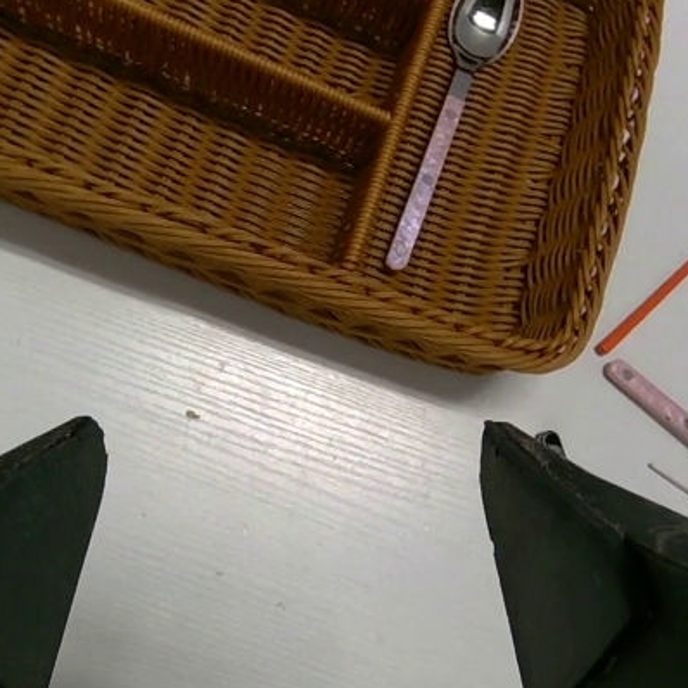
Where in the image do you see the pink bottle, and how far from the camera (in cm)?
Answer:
No pink bottle in view
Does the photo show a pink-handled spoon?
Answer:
Yes
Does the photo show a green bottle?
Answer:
No
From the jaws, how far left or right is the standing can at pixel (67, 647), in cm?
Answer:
Not visible
